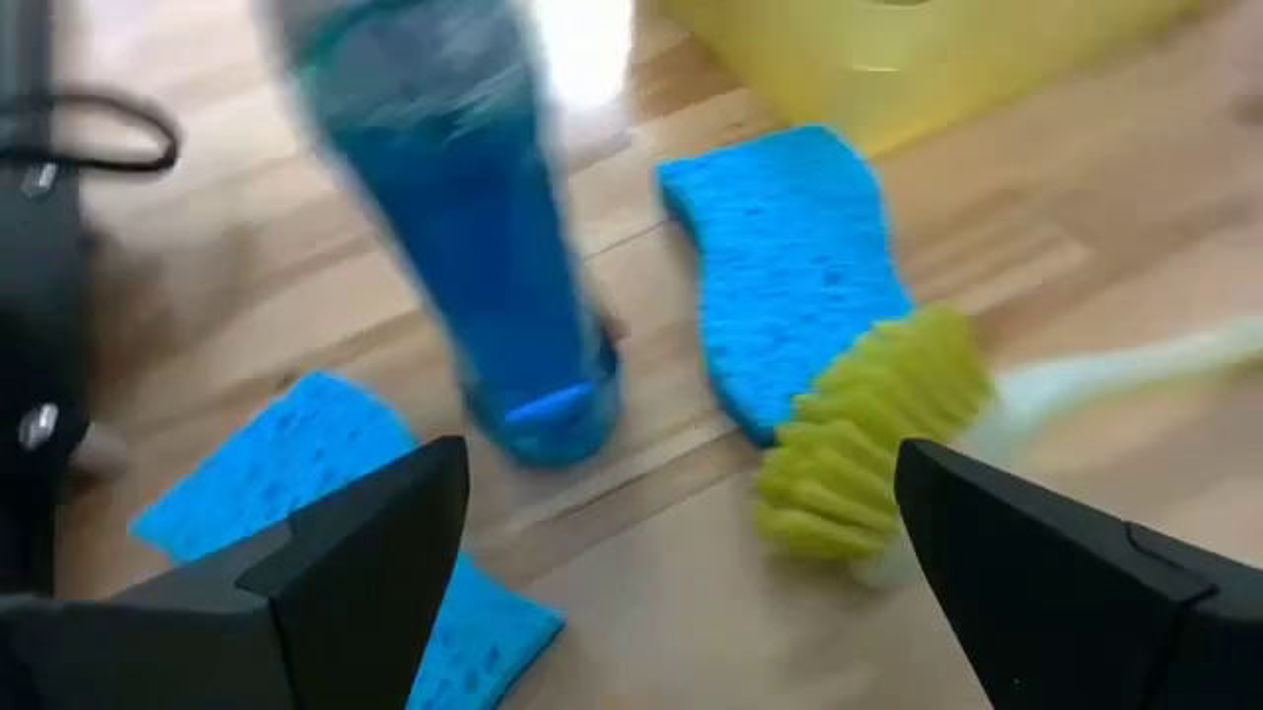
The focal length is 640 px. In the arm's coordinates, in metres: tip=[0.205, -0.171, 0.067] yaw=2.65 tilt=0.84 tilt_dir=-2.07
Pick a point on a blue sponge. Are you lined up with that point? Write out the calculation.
Blue sponge: pixel (774, 200)
Where the gripper would land, going straight down: (669, 560)
Error right in the image ≈ 0.037 m
Error up in the image ≈ 0.114 m
Image right, in the arm's axes = (cos(yaw), sin(yaw)) = (cos(2.65), sin(2.65)) = (-0.882, 0.472)
Image up, in the arm's axes = (-sin(yaw), cos(yaw)) = (-0.472, -0.882)
Move = error right × image right + error up × image up = 0.037 × (-0.882, 0.472) + 0.114 × (-0.472, -0.882) = (-0.086, -0.083) m
Target = tip + move = (0.205, -0.171) + (-0.086, -0.083) = (0.119, -0.254) m
Distance to move = √((-0.086)² + (-0.083)²) = 0.120 m
Lined up (within 0.02 m)? 0.120 ≥ 0.02, so no
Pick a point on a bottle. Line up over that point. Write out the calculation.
Bottle: pixel (415, 71)
Where the gripper would land, going straight down: (669, 560)
Error right in the image ≈ -0.042 m
Error up in the image ≈ 0.044 m
Image right, in the arm's axes = (cos(yaw), sin(yaw)) = (cos(2.65), sin(2.65)) = (-0.882, 0.472)
Image up, in the arm's axes = (-sin(yaw), cos(yaw)) = (-0.472, -0.882)
Move = error right × image right + error up × image up = -0.042 × (-0.882, 0.472) + 0.044 × (-0.472, -0.882) = (0.016, -0.059) m
Target = tip + move = (0.205, -0.171) + (0.016, -0.059) = (0.221, -0.230) m
Distance to move = √(0.016² + (-0.059)²) = 0.061 m
Lined up to begin with (within 0.02 m)? 0.061 ≥ 0.02, so no
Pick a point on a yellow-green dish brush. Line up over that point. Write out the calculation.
Yellow-green dish brush: pixel (910, 387)
Where the gripper would land, going straight down: (669, 560)
Error right in the image ≈ 0.060 m
Error up in the image ≈ 0.036 m
Image right, in the arm's axes = (cos(yaw), sin(yaw)) = (cos(2.65), sin(2.65)) = (-0.882, 0.472)
Image up, in the arm's axes = (-sin(yaw), cos(yaw)) = (-0.472, -0.882)
Move = error right × image right + error up × image up = 0.060 × (-0.882, 0.472) + 0.036 × (-0.472, -0.882) = (-0.070, -0.003) m
Target = tip + move = (0.205, -0.171) + (-0.070, -0.003) = (0.135, -0.174) m
Distance to move = √((-0.070)² + (-0.003)²) = 0.070 m
Lined up to begin with (within 0.02 m)? 0.070 ≥ 0.02, so no
